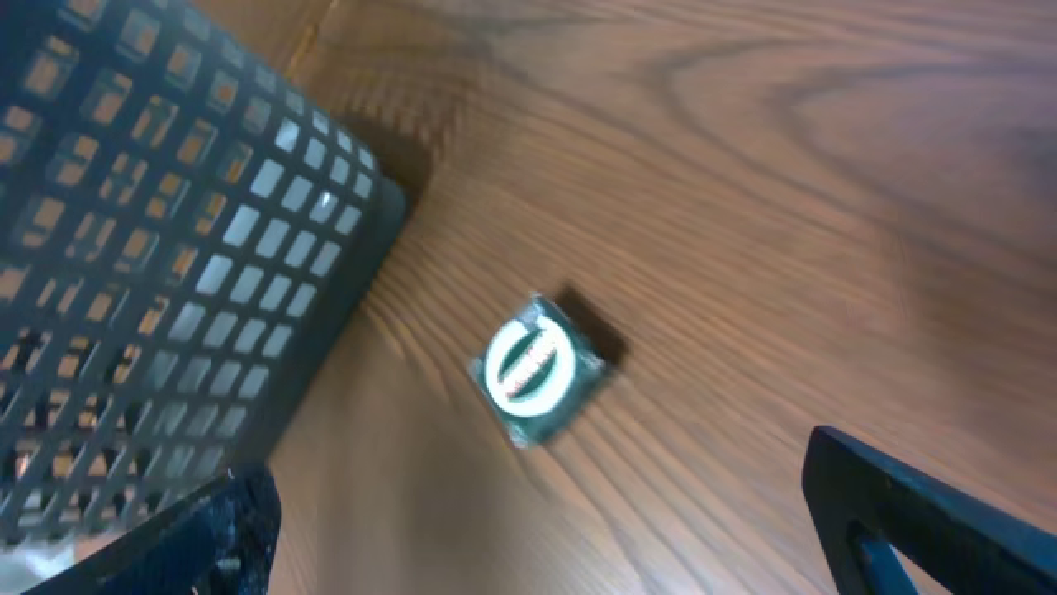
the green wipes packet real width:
6.4 cm
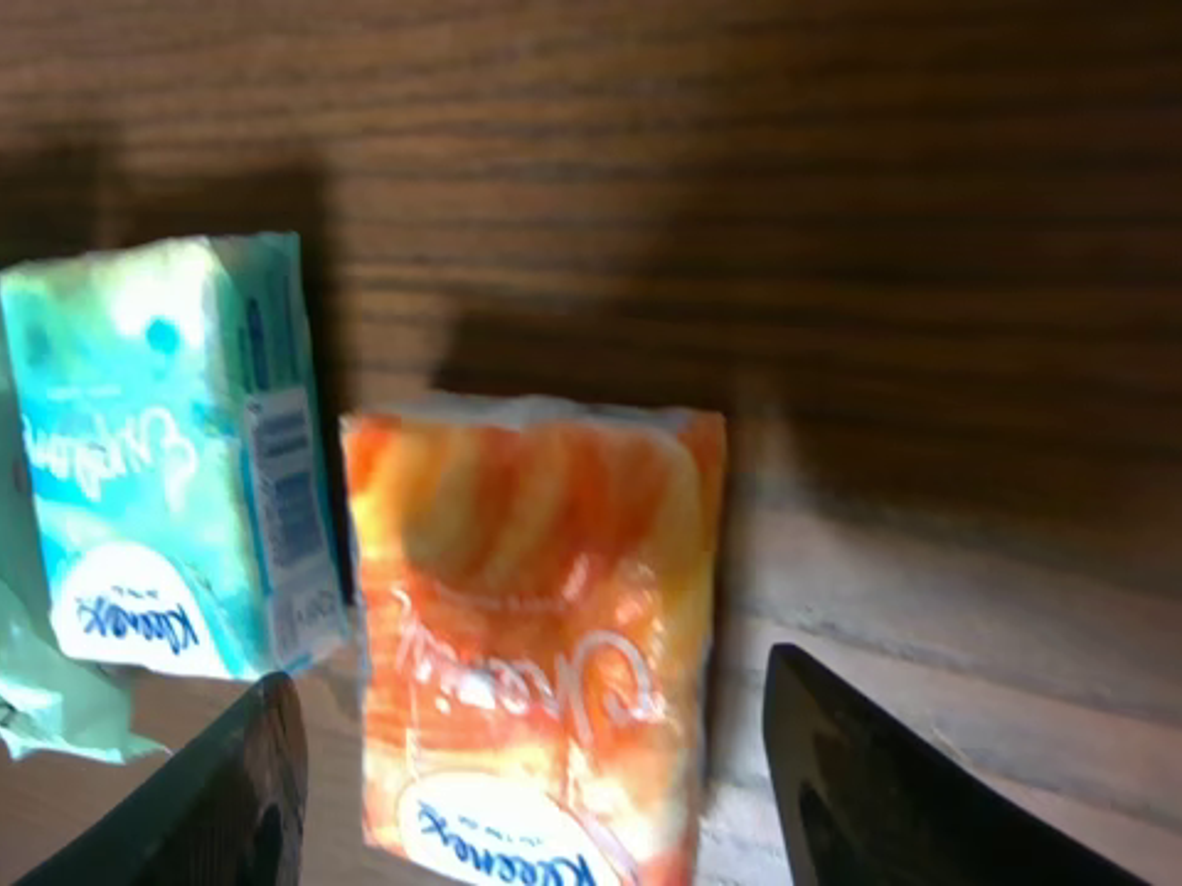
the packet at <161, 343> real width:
5.0 cm
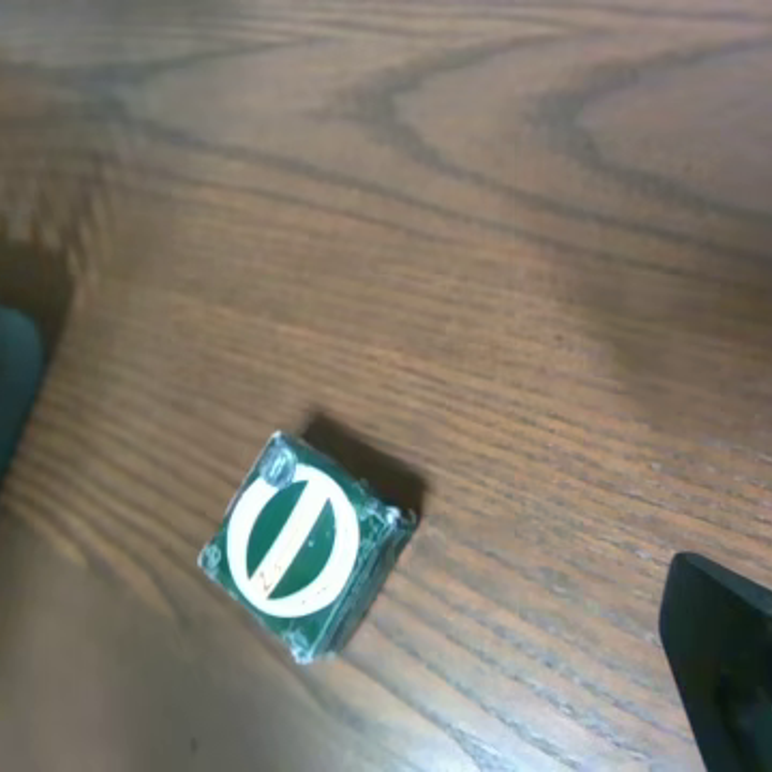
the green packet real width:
6.5 cm
